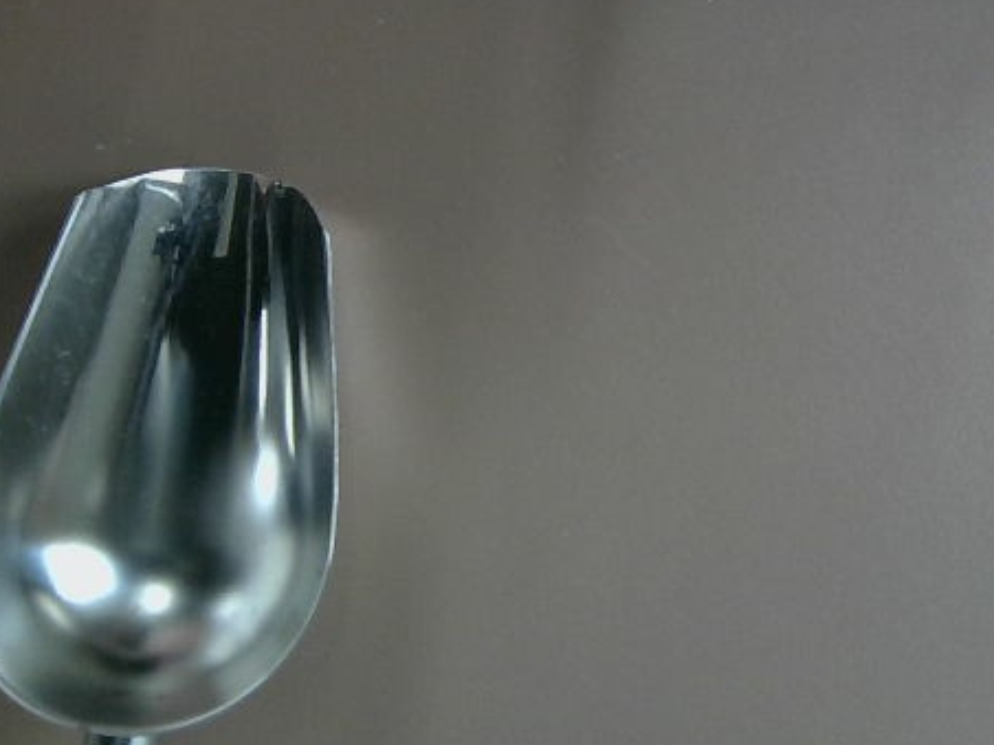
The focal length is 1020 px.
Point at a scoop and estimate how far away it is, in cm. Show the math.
Location: (144, 528)
Edge pixels: (79, 726), (261, 179)
Apparent size = sqrt((261 - 79)^2 + (726 - 179)^2) = 576 px
Real size ≈ 14.7 cm
Distance from the camera = focal length * real size / apparent size = 1020 * 14.7 / 576 = 26.0 cm
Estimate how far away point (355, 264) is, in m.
0.298
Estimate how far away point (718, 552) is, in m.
0.305
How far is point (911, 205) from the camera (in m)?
0.301
